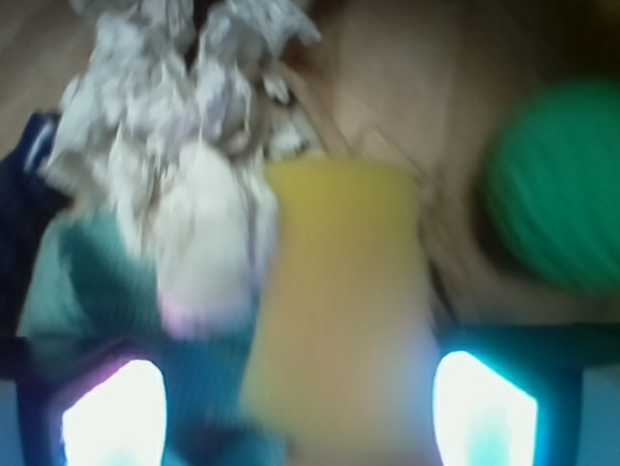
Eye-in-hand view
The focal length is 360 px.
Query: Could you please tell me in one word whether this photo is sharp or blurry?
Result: Blurry
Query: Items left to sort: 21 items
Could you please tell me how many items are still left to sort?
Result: 21 items left
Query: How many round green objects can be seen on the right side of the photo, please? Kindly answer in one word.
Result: One
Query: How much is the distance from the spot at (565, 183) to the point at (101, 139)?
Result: 3.3 inches
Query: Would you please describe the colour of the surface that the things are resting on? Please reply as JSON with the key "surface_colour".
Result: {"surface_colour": "brown"}
